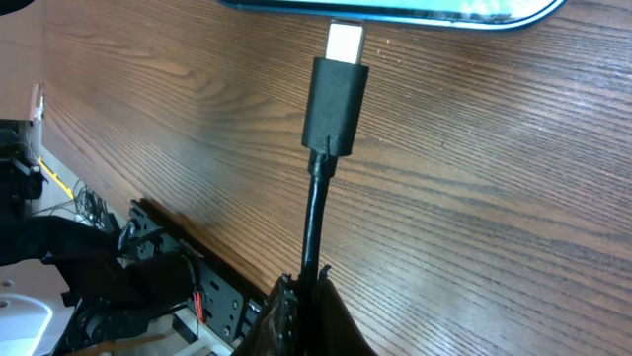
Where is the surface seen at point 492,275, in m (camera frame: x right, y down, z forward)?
(0.133, 0.073, 0.236)

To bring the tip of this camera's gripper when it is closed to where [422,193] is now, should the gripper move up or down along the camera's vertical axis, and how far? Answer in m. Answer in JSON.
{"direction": "up", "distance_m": 0.021}

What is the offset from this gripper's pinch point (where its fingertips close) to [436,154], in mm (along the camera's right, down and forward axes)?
(97, -52, 155)

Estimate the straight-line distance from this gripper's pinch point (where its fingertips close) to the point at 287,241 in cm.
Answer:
24.9

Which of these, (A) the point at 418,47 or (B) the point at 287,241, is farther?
(B) the point at 287,241

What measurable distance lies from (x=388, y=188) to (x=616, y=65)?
0.534 ft

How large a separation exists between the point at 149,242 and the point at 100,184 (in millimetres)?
228

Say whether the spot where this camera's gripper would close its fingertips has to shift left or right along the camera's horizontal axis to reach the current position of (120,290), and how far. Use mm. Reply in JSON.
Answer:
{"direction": "left", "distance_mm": 175}

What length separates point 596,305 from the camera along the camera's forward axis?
20.5 cm

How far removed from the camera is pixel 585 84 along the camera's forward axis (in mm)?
198

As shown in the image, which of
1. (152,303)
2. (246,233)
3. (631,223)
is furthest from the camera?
(246,233)

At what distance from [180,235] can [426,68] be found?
1.162 feet

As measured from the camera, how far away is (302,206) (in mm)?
326

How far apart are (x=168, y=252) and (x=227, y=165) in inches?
5.00

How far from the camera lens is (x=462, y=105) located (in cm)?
23.7

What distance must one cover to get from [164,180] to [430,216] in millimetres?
366

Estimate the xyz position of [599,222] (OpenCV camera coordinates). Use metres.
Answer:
(0.181, 0.029, 0.201)

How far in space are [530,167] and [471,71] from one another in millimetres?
79

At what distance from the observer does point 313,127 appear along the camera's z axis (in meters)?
0.08

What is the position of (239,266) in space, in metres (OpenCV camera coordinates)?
(-0.089, 0.108, 0.385)

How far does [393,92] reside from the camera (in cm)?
26.4

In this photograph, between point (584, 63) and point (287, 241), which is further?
point (287, 241)

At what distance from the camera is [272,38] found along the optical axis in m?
0.33

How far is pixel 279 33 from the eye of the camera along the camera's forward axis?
1.054ft

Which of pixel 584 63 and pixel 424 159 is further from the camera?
pixel 424 159

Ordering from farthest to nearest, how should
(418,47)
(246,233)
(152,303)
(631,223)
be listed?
(246,233), (152,303), (418,47), (631,223)

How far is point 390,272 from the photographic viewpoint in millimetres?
280
